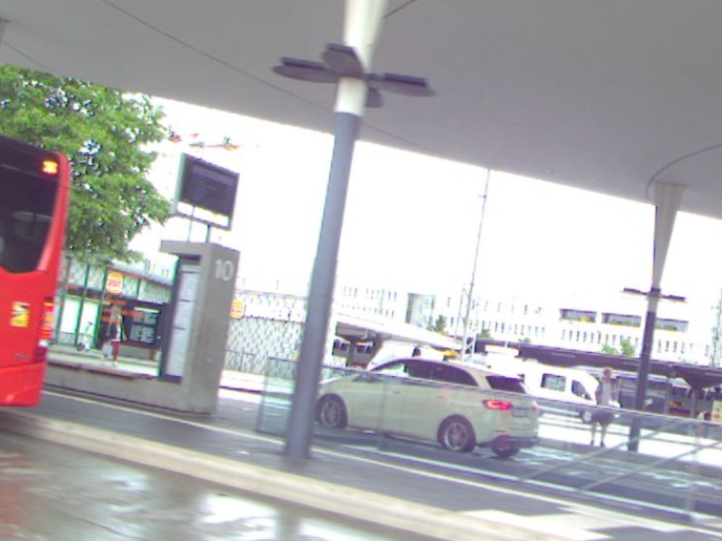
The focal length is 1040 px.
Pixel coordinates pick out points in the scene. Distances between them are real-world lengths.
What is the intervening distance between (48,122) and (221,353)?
2521cm

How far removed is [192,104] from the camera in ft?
94.1

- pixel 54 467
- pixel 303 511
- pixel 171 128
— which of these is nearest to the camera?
pixel 303 511

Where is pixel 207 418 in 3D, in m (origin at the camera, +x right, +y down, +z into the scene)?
(-2.27, 2.18, 16.22)

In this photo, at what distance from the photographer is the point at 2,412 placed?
12481mm

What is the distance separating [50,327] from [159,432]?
1.70 meters

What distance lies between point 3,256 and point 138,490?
3.33m

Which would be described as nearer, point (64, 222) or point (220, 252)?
point (64, 222)

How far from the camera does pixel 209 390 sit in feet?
53.4

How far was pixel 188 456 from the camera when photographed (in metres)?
10.5

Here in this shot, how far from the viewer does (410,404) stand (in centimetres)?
1783

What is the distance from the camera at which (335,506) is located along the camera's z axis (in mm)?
9163

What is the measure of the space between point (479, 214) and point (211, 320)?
3845 cm

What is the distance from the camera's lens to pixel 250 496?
965 centimetres

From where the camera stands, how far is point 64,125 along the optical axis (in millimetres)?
39835

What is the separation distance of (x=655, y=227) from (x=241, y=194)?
12.7 meters

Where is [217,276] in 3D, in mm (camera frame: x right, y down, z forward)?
(-2104, 117, 16293)

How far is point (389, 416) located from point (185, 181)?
5.03 metres

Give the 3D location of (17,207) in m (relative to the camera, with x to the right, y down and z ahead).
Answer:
(-3.42, -0.59, 11.39)

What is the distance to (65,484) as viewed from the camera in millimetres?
9105

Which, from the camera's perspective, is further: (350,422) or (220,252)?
(350,422)

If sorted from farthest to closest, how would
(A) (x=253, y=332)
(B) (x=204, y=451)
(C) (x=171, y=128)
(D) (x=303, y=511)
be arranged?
(A) (x=253, y=332) > (C) (x=171, y=128) > (B) (x=204, y=451) > (D) (x=303, y=511)

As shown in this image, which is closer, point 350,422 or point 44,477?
point 44,477
